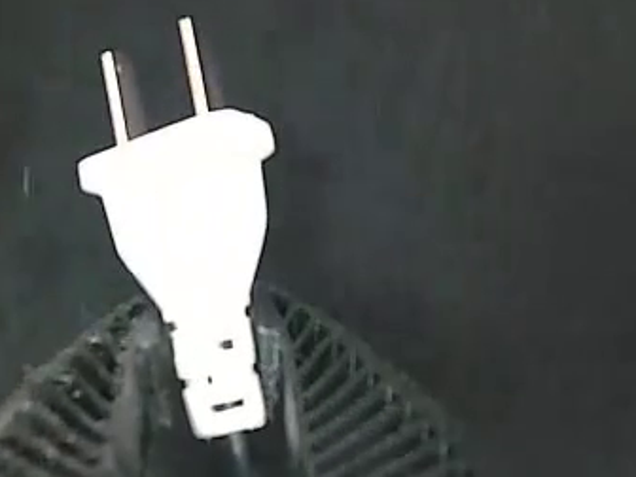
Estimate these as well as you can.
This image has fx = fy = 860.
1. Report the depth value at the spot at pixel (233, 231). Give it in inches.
About 4.4 in from the camera.
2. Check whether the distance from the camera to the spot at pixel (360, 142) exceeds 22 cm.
no
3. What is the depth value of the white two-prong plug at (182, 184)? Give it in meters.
Roughly 0.111 m from the viewpoint.
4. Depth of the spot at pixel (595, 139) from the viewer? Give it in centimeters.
Roughly 15.3 cm.
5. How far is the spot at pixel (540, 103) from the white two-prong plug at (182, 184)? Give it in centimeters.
7.0 cm or so.
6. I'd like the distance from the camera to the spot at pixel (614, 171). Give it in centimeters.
It's roughly 15.4 cm from the lens.
